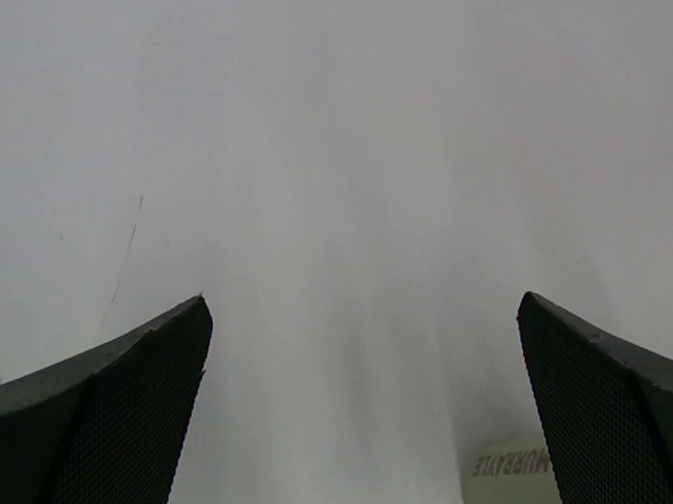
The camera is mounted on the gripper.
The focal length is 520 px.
Input: How much farther into the scene does pixel (485, 194) lie than pixel (400, 463)? A rough figure will do.
Output: 10 cm
Input: What depth would a depth sensor at the camera report for pixel (415, 62)? A rough figure will do.
Output: 48 cm
Input: Next, the distance between pixel (415, 62) and pixel (414, 166). A rough figure will do.
Output: 12 cm
Input: Please tell me the depth of pixel (193, 181) as seen from the camera. A rough figure will do.
Output: 39 cm
Input: Estimate how far from the lens pixel (414, 166) is. A rough figure will do.
Output: 43 cm
Input: Depth of pixel (126, 284) from the viewer? A rough figure will do.
Output: 35 cm
